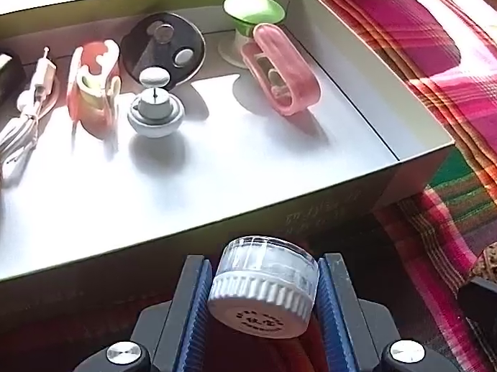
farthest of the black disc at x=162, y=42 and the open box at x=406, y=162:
black disc
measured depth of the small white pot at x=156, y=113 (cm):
18.9
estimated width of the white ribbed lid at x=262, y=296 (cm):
2.6
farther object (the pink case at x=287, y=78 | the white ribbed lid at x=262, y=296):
pink case
